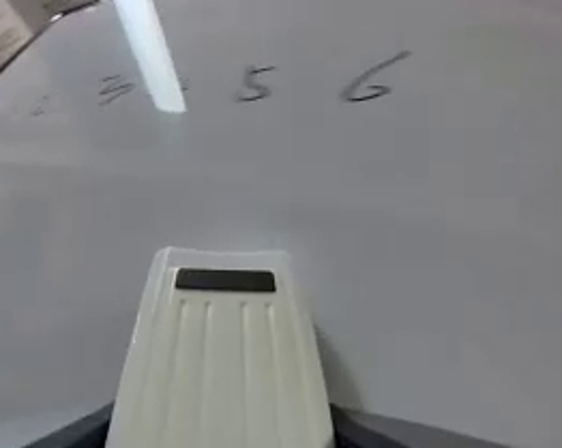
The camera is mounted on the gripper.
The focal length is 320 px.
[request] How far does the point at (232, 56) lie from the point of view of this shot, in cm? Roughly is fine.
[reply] 23
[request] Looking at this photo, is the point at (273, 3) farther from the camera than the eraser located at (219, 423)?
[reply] yes
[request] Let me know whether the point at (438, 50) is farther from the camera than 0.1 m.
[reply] yes
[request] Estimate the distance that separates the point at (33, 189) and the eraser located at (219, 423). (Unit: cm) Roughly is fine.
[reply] 21
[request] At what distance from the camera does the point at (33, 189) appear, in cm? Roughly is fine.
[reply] 19
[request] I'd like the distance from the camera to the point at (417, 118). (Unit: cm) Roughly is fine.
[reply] 17
